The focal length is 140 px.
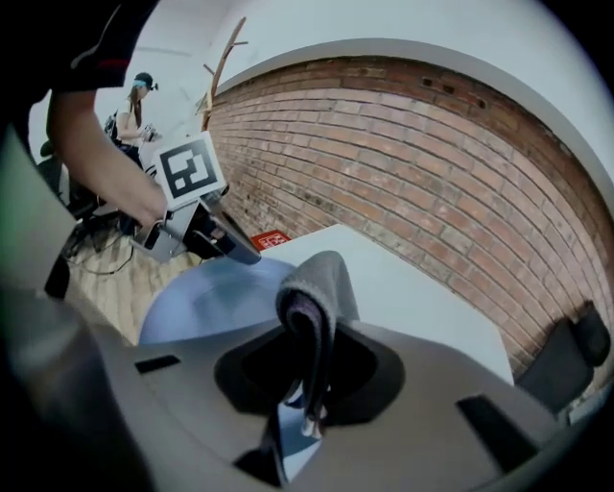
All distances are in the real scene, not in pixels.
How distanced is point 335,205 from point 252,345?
59.0 centimetres

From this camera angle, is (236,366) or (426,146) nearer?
(236,366)

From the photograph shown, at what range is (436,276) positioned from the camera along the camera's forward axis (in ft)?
1.382

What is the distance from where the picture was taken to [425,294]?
0.355m

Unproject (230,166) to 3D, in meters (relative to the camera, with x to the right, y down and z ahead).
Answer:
(-0.673, -0.644, 1.024)

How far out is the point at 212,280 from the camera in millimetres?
188

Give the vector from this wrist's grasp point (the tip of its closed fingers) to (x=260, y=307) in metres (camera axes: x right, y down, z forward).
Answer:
(-0.068, 0.038, 0.089)

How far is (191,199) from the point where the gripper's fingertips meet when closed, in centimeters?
15.0

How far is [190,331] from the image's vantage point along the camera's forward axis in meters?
0.129

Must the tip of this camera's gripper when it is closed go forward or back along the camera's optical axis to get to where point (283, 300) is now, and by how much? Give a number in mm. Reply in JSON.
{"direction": "back", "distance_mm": 30}

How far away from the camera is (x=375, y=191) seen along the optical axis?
1.591 ft

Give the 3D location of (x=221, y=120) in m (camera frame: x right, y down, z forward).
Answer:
(-0.864, -1.178, 0.990)

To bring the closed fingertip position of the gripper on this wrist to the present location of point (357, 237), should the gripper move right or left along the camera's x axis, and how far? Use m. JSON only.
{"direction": "right", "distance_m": 0.177}

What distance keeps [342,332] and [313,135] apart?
72.2 cm

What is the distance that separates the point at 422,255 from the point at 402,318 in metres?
0.287

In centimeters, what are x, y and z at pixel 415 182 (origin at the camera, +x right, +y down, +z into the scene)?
(34.1, -20.5, 39.6)

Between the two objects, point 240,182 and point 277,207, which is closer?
point 277,207

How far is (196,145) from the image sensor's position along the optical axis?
0.332 ft

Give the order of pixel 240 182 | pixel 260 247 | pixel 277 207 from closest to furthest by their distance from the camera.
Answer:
1. pixel 260 247
2. pixel 277 207
3. pixel 240 182

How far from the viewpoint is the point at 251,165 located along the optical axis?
2.808 feet

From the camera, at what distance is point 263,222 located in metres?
0.923

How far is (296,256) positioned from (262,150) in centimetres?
77.7

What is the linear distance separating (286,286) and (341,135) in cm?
62.9

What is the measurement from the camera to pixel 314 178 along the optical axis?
617 millimetres

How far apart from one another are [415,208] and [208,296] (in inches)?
23.07

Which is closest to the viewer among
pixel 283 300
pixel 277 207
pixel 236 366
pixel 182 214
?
pixel 236 366
